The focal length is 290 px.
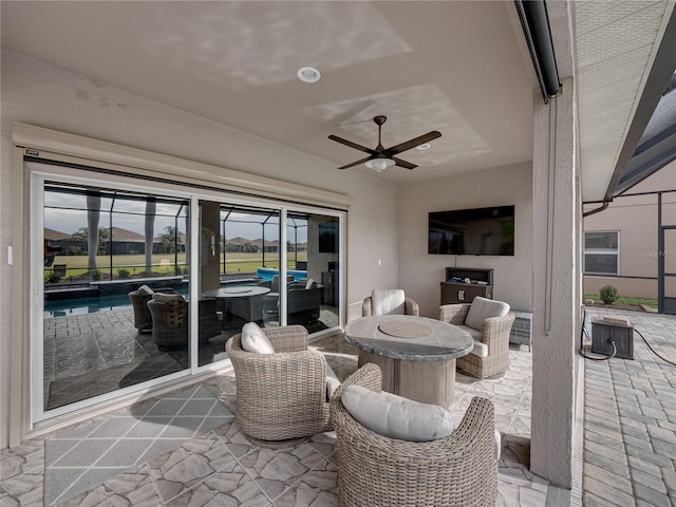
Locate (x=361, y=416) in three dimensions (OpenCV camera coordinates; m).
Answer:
(0.12, 0.83, 1.47)

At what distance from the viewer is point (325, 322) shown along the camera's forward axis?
529cm

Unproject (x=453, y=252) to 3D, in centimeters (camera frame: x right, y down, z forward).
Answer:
(229, -1, 574)

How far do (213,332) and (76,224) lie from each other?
1876mm

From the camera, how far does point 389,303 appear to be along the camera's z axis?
179 inches

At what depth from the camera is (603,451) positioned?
2.24 metres

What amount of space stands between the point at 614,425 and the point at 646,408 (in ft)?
2.11

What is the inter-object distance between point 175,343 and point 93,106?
8.37ft

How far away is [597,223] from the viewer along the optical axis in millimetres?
8875

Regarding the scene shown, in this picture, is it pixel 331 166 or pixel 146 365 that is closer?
pixel 146 365

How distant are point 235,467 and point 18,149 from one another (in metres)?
2.92

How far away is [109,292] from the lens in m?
2.92

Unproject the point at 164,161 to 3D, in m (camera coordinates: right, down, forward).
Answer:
(-1.77, -0.94, 2.95)

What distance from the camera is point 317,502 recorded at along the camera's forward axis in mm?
1771

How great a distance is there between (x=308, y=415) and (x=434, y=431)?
127cm

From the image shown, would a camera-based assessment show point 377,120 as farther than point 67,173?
Yes

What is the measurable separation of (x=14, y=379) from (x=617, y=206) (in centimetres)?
1251

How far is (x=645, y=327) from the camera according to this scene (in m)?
5.77

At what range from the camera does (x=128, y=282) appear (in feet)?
9.98

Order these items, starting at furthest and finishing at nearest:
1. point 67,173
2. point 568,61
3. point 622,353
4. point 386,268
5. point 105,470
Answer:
point 386,268, point 622,353, point 67,173, point 105,470, point 568,61

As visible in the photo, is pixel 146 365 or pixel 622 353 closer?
pixel 146 365

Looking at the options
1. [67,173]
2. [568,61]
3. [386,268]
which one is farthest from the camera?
[386,268]

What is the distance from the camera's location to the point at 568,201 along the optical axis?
1.87m
